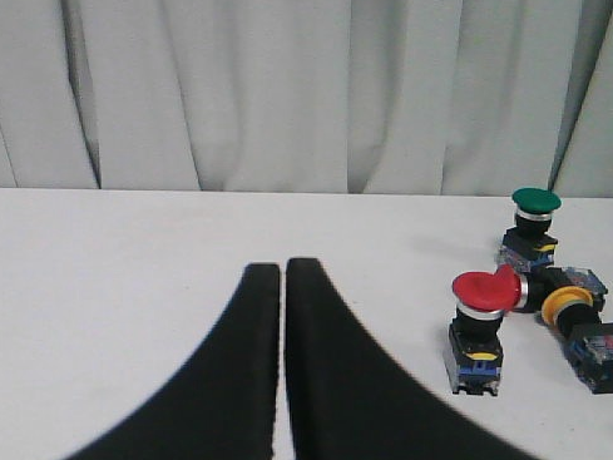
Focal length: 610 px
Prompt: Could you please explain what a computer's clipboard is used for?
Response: It temporarily holds copied or cut content so that it can be pasted elsewhere.

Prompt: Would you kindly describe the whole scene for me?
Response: A plain white surface stretches in front of a pale, pleated backdrop. On the right side is a small group of dark parts with red, green and yellow round caps, some upright and some lying down. Two dark gripper fingers reach in from the bottom of the view.

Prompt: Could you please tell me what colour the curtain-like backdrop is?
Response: Light grey or off-white.

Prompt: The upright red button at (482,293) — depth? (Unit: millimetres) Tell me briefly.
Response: 409 mm or so.

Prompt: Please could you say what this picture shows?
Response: It shows a dark two-fingered gripper over a white surface, with several push-button-like parts with coloured caps gathered on the right.

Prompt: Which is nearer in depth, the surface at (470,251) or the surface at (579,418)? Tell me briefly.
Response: The surface at (579,418) is closer.

